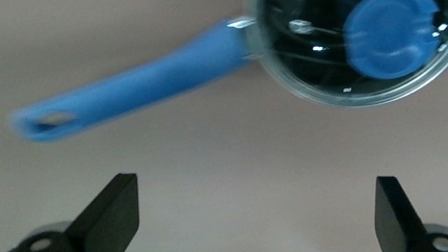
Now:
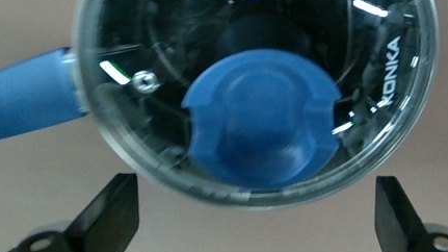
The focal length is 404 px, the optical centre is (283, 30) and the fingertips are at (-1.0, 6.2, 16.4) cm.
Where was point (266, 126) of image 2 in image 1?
[394, 36]
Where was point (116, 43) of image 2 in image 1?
[272, 7]
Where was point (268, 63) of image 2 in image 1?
out of view
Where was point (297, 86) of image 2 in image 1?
[409, 8]
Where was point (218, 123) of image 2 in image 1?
[365, 41]
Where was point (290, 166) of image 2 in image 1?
[412, 56]
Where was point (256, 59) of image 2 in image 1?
out of view
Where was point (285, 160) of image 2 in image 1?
[408, 54]
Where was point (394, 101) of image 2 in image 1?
out of view
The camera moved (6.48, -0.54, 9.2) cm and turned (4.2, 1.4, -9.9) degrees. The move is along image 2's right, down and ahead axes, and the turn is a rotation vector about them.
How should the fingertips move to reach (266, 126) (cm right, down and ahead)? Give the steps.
In image 1: (394, 36)
Lens distortion: small
Corrected for the turn = (394, 36) rotated by (-4.2, -1.4, 9.9) degrees = (379, 84)
Disparity in x = 379 - 266 = 113 px
Pixels from centre = 379 - 283 = 96 px
Depth = (focal length * move right - pixels from centre * move ahead) / disparity = (404 * 6.48 - 96 * 9.2) / 113 = (2617.92 - 883.2) / 113 = 1734.72 / 113 = 15.4 cm
Right of the camera = (x - centre x) * depth / focal length = (266 - 283) * 15.4 / 404 = -0.6 cm
Down from the camera = (y - centre y) * depth / focal length = (126 - 30) * 15.4 / 404 = 3.7 cm
From the fingertips = (right, down, depth) - fingertips = (-0.6, 3.7, 15.4) - (-1.0, 6.2, 16.4) = (0.4, -2.5, -1.0) cm
If I closed now, would that point be between the fingertips? no
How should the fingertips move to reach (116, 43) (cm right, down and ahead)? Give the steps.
In image 1: (272, 7)
Lens distortion: small
Corrected for the turn = (272, 7) rotated by (-4.2, -1.4, 9.9) degrees = (264, 34)
Disparity in x = 264 - 116 = 148 px
Pixels from centre = 264 - 283 = -19 px
Depth = (focal length * move right - pixels from centre * move ahead) / disparity = (404 * 6.48 - (-19) * 9.2) / 148 = (2617.92 - (-174.8)) / 148 = 2792.72 / 148 = 18.9 cm
Right of the camera = (x - centre x) * depth / focal length = (116 - 283) * 18.9 / 404 = -7.8 cm
Down from the camera = (y - centre y) * depth / focal length = (43 - 30) * 18.9 / 404 = 0.6 cm
From the fingertips = (right, down, depth) - fingertips = (-7.8, 0.6, 18.9) - (-1.0, 6.2, 16.4) = (-6.8, -5.6, 2.5) cm
If I closed now, would that point be between the fingertips? no
